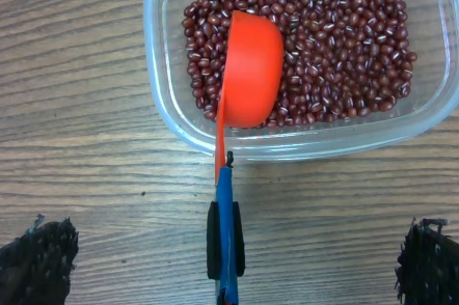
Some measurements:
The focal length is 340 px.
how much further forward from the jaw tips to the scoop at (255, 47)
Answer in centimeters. That'd be 9.1 cm.
